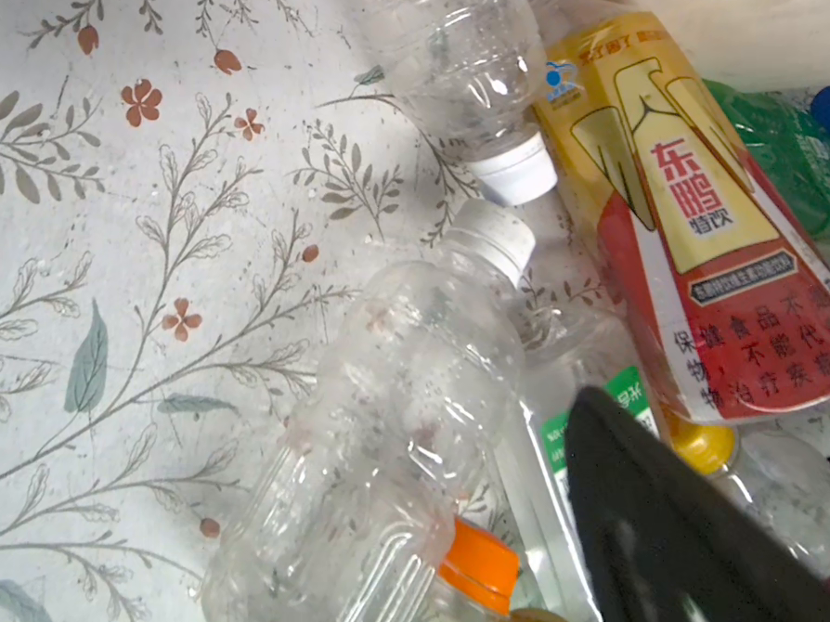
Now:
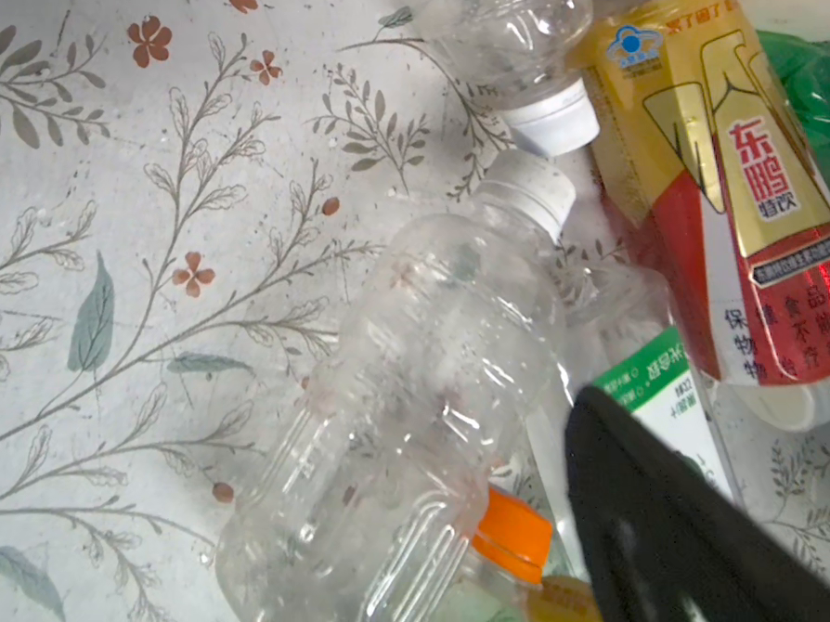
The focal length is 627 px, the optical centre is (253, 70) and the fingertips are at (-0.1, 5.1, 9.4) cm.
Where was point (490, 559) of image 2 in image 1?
[460, 589]
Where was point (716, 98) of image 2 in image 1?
[634, 120]
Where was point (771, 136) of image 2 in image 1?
[697, 155]
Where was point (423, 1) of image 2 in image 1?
[395, 60]
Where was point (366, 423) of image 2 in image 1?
[338, 459]
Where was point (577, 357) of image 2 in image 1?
[539, 395]
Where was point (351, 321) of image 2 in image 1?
[329, 362]
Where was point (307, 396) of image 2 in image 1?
[288, 434]
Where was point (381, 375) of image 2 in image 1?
[353, 413]
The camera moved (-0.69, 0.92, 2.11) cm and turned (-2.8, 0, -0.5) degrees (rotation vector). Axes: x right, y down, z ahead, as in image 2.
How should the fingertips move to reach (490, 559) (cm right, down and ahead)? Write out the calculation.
In image 1: (460, 589)
Lens distortion: small
Without the rotation = (460, 589) rotated by (2.8, 0, 0.5) degrees = (448, 541)
Disparity in x = 448 - 490 = -42 px
Pixels from centre = 448 - 253 = 195 px
Depth = (focal length · move right - pixels from centre · move ahead) / disparity = (627 · (-0.69) - 195 · 2.11) / (-42) = (-432.63 - 411.45) / (-42) = -844.08 / (-42) = 20.1 cm
Right of the camera ≈ 7.6 cm
Down from the camera ≈ 14.7 cm
From the fingertips = (right, down, depth) - fingertips = (7.6, 14.7, 20.1) - (-0.1, 5.1, 9.4) = (7.7, 9.6, 10.7) cm
Would the fingertips close on that exact spot? no
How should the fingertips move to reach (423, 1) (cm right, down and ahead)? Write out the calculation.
In image 1: (395, 60)
Lens distortion: small, but non-square pixels can throw off triangulation
Estimated depth ≈ 23.9 cm
Right of the camera = (x - centre x) · depth / focal length = (423 - 253) · 23.9 / 627 = 6.5 cm
Down from the camera = (y - centre y) · depth / focal length = (1 - 70) · 23.9 / 627 = -2.6 cm
From the fingertips = (right, down, depth) - fingertips = (6.5, -2.6, 23.9) - (-0.1, 5.1, 9.4) = (6.6, -7.7, 14.5) cm
Would the fingertips close on that exact spot? no
